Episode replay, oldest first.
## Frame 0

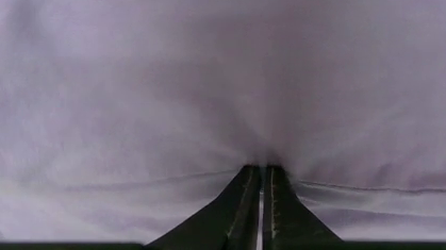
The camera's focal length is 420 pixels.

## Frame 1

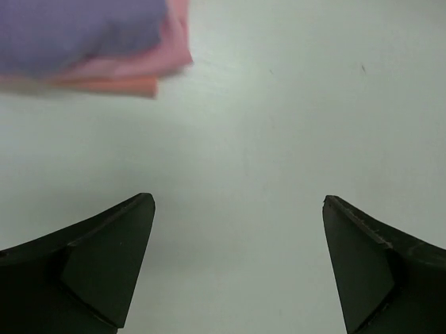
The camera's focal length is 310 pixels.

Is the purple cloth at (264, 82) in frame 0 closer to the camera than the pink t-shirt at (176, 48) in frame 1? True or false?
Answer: true
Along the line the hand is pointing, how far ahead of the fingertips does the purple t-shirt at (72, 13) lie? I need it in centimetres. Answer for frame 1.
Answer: 17.2
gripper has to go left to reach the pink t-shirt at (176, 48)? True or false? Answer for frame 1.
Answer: true
